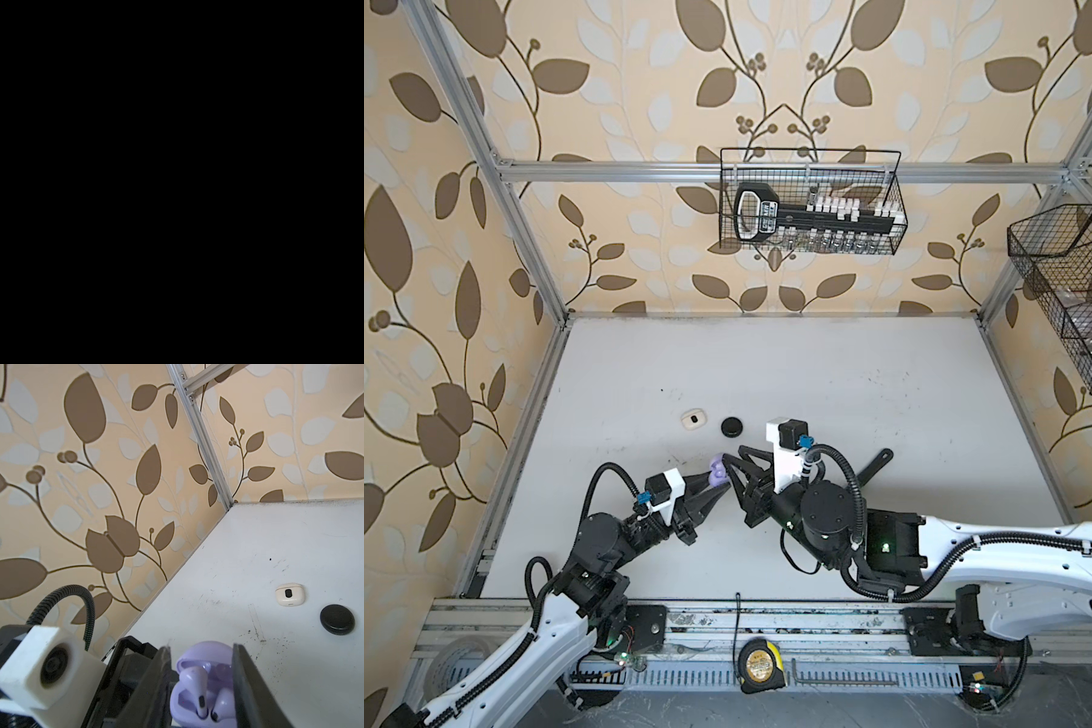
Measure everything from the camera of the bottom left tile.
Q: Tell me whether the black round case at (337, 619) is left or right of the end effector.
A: right
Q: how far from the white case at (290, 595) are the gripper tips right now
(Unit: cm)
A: 36.0 centimeters
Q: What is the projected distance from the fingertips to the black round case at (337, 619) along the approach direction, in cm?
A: 18.4 centimeters
